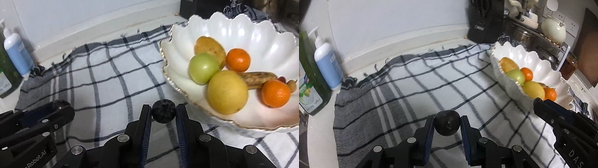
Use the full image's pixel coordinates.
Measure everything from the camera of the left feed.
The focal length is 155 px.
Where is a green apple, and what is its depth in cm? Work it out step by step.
Location: (203, 68)
Edges: (190, 79), (213, 56)
Span in the image = √((213 - 190)² + (79 - 56)²) = 33 px
True span ≈ 5.0 cm
Distance = focal length · true span / span in the image = 155 · 5.0 / 33 = 23.5 cm
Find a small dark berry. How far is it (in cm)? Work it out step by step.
Location: (164, 114)
Edges: (163, 98), (163, 123)
Span in the image = 123 - 98 = 25 px
True span ≈ 2.1 cm
Distance = focal length · true span / span in the image = 155 · 2.1 / 25 = 13.0 cm
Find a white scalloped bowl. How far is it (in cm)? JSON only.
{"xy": [273, 51], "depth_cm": 26.9}
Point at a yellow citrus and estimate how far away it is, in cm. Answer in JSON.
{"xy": [227, 95], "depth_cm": 17.1}
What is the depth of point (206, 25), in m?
0.313
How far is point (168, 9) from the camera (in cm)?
48.8
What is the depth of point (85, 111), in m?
0.232
